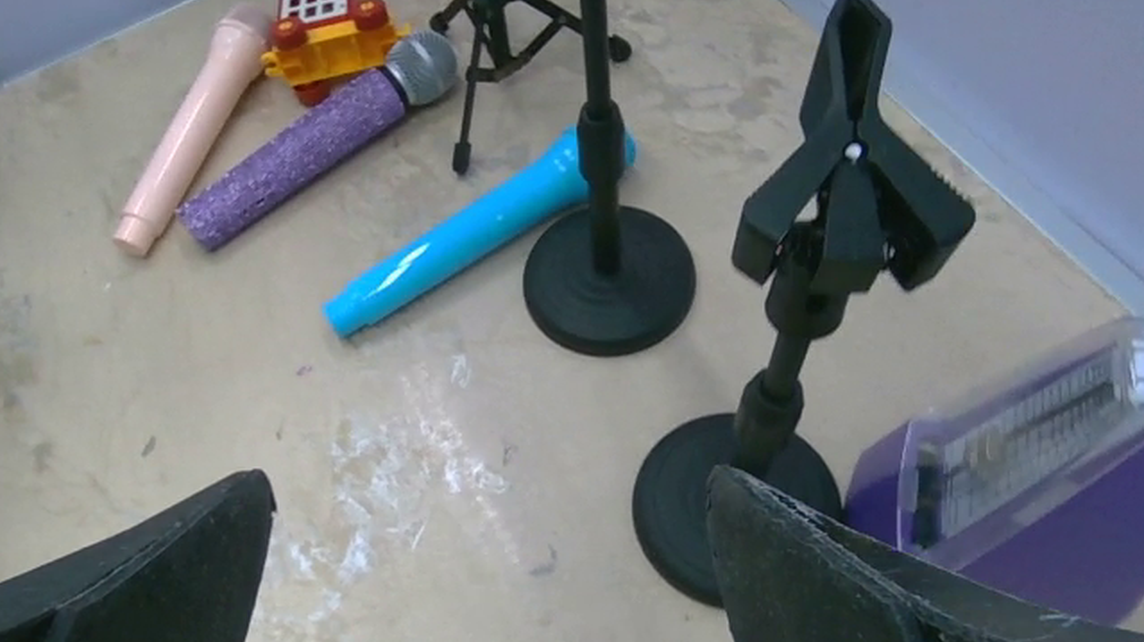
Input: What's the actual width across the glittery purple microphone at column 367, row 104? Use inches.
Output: 1.6 inches.
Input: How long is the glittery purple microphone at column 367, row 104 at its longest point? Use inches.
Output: 9.3 inches.
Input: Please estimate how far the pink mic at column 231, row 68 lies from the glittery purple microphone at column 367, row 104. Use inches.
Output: 5.2 inches.
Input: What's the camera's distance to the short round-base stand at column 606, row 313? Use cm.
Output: 47.9 centimetres.
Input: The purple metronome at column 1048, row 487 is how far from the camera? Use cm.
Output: 27.3 centimetres.
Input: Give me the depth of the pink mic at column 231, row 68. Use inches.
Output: 24.1 inches.
